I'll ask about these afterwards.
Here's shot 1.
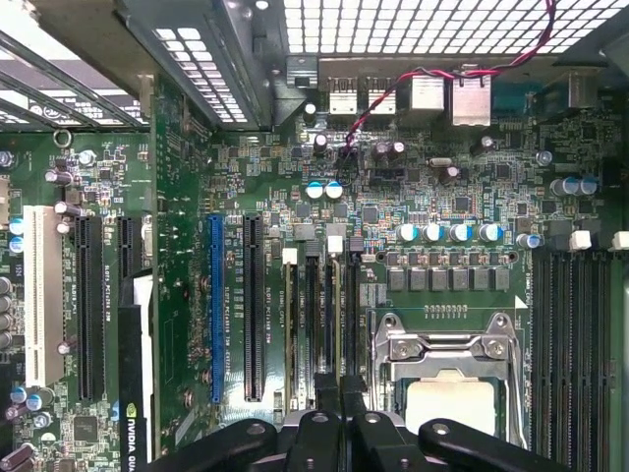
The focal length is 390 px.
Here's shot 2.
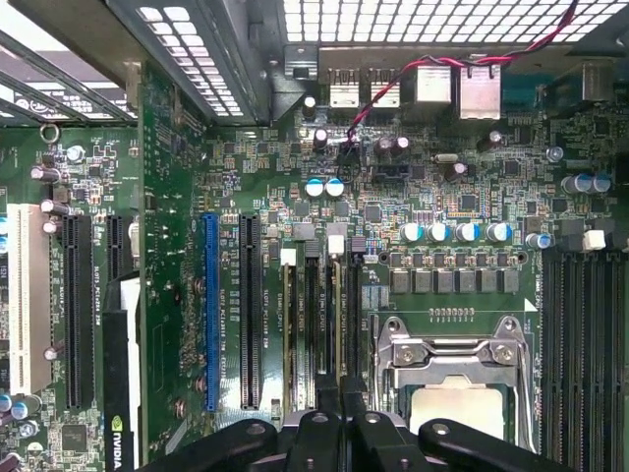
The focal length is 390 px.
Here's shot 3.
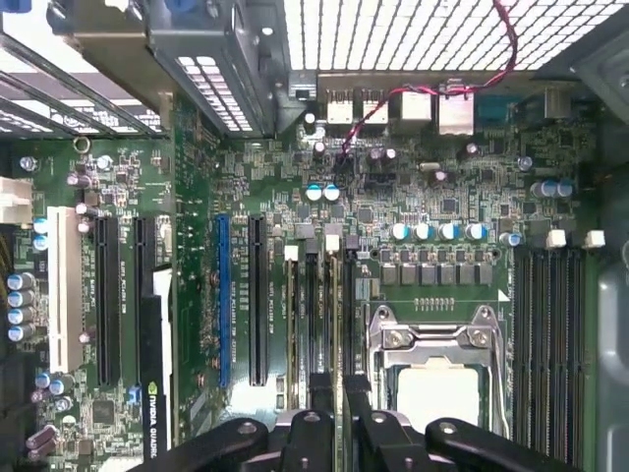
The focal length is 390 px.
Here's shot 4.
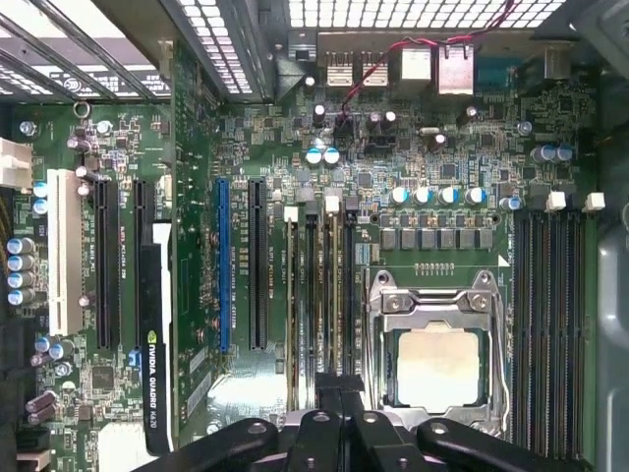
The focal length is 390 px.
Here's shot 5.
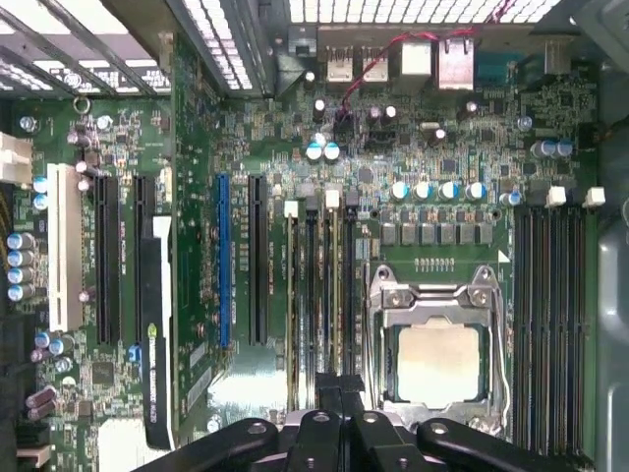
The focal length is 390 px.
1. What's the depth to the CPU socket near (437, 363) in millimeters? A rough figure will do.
206 mm.
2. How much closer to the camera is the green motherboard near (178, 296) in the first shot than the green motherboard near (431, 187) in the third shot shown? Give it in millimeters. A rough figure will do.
72 mm.
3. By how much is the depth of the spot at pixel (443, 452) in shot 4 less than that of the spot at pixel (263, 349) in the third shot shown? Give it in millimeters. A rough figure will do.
106 mm.
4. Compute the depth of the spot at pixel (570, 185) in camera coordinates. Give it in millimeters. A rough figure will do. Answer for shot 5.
208 mm.
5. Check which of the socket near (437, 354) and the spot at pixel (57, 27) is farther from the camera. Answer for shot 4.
The socket near (437, 354).
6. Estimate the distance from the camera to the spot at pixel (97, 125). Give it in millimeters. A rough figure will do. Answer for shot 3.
190 mm.
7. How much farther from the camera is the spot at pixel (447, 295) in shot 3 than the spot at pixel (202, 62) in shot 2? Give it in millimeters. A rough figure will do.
95 mm.
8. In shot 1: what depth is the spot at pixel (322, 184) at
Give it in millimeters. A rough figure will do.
195 mm.
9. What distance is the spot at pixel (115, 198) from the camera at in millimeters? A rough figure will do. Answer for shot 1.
195 mm.
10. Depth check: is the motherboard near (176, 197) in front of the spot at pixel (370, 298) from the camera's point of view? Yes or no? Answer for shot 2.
Yes.
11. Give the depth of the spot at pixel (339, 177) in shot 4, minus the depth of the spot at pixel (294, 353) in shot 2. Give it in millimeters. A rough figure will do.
30 mm.
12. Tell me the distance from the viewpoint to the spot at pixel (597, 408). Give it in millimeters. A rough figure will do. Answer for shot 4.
212 mm.
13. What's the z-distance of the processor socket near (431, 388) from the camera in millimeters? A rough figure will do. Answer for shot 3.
206 mm.
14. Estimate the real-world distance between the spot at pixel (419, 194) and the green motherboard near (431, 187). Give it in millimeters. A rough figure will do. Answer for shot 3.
8 mm.
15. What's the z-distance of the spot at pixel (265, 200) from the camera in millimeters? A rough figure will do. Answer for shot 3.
212 mm.
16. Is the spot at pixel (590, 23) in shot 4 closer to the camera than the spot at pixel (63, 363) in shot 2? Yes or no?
Yes.
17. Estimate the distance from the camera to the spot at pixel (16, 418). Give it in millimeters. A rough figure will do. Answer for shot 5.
196 mm.
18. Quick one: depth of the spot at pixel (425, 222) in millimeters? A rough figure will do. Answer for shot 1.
195 mm.
